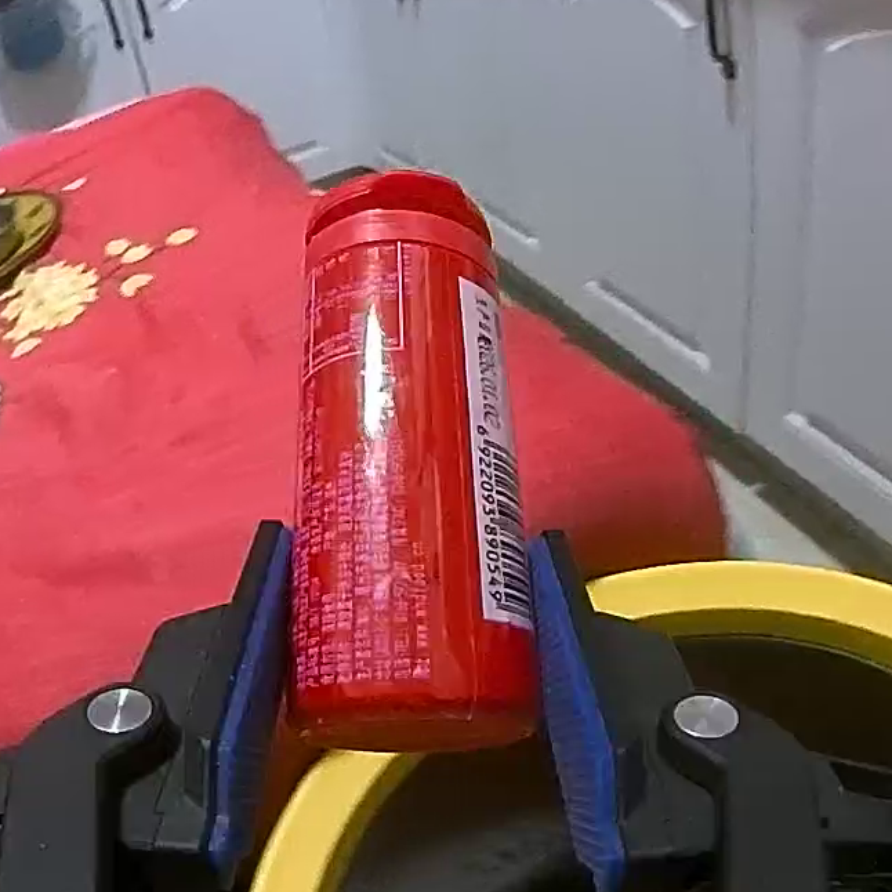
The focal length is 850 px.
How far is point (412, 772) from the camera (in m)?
0.261
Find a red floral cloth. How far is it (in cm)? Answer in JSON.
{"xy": [144, 432], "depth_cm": 33.0}
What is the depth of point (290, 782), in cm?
24.4
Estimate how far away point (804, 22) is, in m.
0.624
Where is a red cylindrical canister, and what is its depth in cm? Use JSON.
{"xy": [406, 460], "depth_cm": 11.3}
